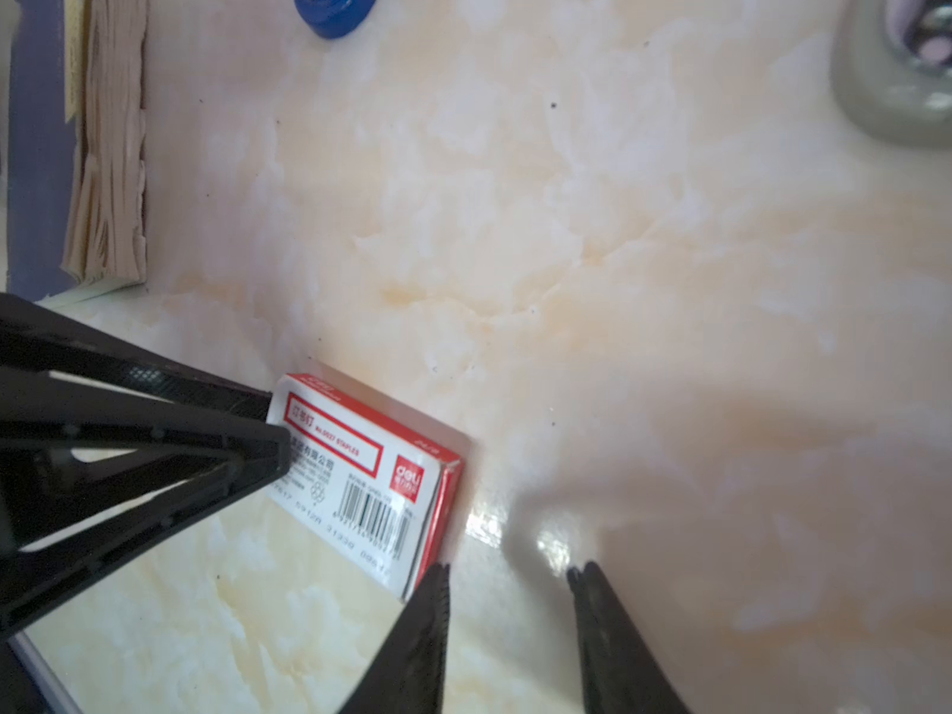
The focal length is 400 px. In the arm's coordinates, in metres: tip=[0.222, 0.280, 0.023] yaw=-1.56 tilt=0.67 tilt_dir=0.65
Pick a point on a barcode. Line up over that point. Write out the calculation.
Barcode: at (368, 514)
Spot straight below the gripper: (529, 559)
Offset right in the image ~ -0.047 m
Offset up in the image ~ 0.009 m
Image right, in the arm's axes = (cos(yaw), sin(yaw)) = (cos(-1.56), sin(-1.56)) = (0.011, -1.000)
Image up, in the arm's axes = (-sin(yaw), cos(yaw)) = (1.000, 0.011)
Move = offset right * image right + offset up * image up = -0.047 * (0.011, -1.000) + 0.009 * (1.000, 0.011) = (0.008, 0.047) m
New position = tip + move = (0.222, 0.280) + (0.008, 0.047) = (0.230, 0.327) m
Distance to move = sqrt(0.008**2 + 0.047**2) = 0.048 m
Lined up before the move (within 0.02 m)? 0.048 >= 0.02, so no
